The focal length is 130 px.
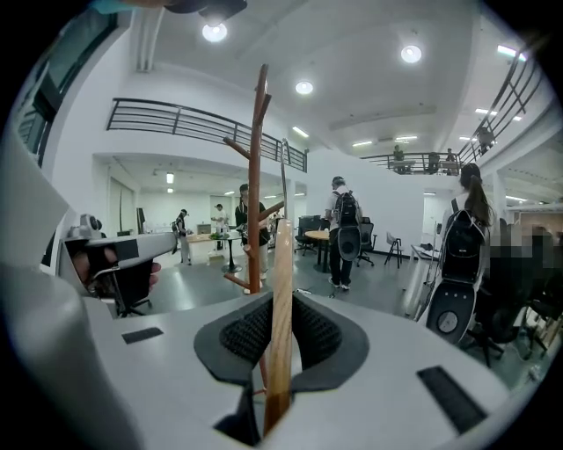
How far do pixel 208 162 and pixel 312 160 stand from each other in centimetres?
397.6

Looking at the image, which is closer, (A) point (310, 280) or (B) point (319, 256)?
(A) point (310, 280)

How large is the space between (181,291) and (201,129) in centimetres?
356.9

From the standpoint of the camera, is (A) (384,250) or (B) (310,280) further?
(A) (384,250)

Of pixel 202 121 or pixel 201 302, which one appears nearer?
pixel 201 302

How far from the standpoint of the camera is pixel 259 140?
0.344 meters

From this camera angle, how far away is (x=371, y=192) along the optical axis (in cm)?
382.8

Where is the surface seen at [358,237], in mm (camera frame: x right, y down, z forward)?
(1066, 171, 1780)

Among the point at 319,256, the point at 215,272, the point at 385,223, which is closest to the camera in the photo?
the point at 215,272

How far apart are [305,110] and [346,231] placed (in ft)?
17.830

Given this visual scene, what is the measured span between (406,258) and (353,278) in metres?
2.505

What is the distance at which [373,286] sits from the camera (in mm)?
2008

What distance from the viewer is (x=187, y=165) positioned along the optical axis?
2.916 m

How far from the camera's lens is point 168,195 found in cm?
527.5

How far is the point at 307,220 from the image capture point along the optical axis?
180.24 inches

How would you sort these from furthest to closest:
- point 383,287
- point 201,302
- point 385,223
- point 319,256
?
point 385,223 → point 319,256 → point 383,287 → point 201,302

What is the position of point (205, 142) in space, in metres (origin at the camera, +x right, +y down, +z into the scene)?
(-1.924, -2.020, 2.630)

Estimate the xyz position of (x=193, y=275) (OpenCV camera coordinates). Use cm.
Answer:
(-188.7, 102.1, 232.5)

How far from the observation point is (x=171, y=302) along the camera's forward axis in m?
1.393

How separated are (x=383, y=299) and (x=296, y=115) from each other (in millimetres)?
6695

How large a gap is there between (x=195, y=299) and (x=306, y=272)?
6.935ft

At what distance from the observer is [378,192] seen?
3.693m

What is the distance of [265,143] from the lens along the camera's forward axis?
4.055m
